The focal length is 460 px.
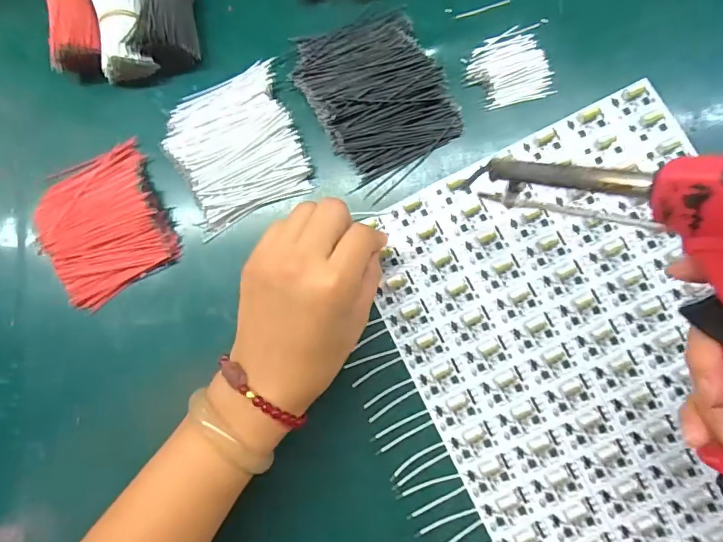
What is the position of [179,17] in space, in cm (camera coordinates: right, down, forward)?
(-13.7, -19.1, 34.4)

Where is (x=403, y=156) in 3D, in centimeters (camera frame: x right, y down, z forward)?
(3.1, -8.4, 33.6)

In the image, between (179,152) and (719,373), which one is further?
(179,152)

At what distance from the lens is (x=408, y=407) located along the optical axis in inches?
12.38

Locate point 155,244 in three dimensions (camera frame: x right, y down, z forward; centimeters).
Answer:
(-15.2, -2.0, 34.0)

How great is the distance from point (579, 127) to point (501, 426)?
216 mm

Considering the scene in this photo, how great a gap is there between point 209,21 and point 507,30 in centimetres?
23.5

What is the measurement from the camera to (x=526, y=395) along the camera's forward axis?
30.7 cm

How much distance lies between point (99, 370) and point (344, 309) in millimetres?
216

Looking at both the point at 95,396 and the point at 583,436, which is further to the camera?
the point at 95,396

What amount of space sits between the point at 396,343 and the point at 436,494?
0.100 meters

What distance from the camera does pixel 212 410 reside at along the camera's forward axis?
10.08 inches

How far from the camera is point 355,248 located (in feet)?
0.848

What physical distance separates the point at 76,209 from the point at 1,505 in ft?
0.726

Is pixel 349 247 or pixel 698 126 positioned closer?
pixel 349 247

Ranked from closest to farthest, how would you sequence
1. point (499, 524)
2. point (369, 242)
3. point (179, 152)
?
1. point (369, 242)
2. point (499, 524)
3. point (179, 152)

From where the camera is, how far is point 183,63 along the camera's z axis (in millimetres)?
363

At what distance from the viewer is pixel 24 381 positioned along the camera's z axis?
34.9cm

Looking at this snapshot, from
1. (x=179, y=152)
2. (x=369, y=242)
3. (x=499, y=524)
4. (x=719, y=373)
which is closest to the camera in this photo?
(x=719, y=373)

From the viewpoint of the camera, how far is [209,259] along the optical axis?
0.344 m

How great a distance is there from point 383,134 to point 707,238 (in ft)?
0.694

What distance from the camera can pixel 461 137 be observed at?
337 mm

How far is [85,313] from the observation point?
350mm
